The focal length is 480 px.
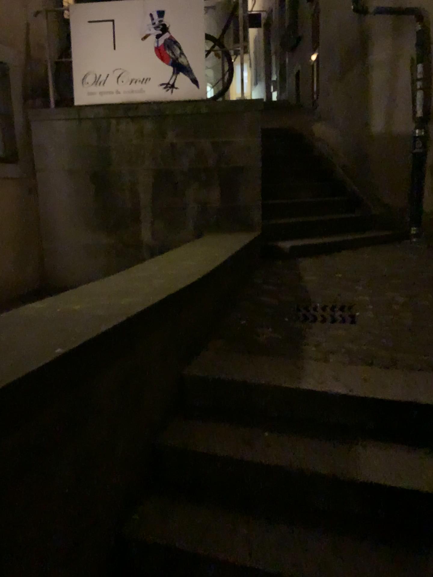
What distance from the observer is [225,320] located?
2801 millimetres

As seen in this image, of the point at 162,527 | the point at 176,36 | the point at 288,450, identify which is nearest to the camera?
the point at 162,527

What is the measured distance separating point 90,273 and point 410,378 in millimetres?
3571

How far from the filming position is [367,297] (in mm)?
3215

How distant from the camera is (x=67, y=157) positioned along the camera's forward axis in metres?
4.60

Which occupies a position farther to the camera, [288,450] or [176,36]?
[176,36]

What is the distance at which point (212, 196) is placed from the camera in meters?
4.56

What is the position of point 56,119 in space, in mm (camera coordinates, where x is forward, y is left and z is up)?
(4531, 1502, 1536)

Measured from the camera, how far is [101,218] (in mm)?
4695

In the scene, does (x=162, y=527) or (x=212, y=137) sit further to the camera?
(x=212, y=137)

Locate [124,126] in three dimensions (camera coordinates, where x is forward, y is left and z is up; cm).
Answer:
(451, 86, 147)

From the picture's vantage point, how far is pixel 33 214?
15.1 ft

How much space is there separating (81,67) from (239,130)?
1.59 metres

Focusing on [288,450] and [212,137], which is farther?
[212,137]

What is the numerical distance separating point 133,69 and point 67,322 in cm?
359

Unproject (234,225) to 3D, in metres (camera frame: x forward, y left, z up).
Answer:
(4.60, -0.18, 0.54)

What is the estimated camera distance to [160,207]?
464 cm

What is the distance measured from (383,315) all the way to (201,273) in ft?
3.75

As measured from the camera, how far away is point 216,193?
455 centimetres

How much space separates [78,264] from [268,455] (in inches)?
139

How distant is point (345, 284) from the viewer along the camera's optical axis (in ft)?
11.8

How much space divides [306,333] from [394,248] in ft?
8.60

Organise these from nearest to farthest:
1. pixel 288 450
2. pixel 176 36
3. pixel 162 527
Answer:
pixel 162 527 → pixel 288 450 → pixel 176 36
